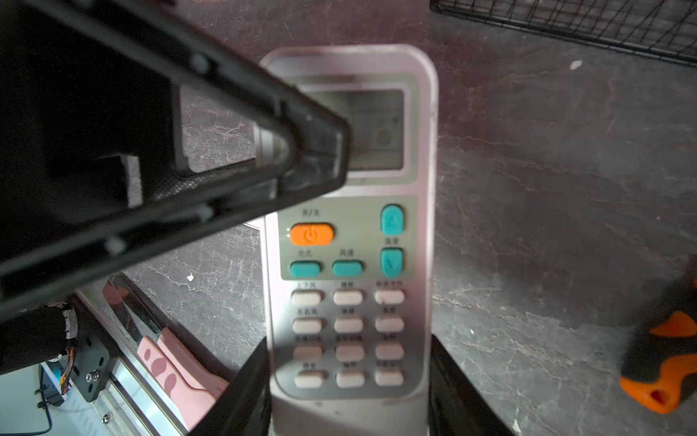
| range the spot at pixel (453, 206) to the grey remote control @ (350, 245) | 150mm |
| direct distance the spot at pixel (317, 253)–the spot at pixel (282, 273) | 13mm |
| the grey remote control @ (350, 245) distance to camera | 77mm |
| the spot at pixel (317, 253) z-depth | 77mm |
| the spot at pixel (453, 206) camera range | 198mm |
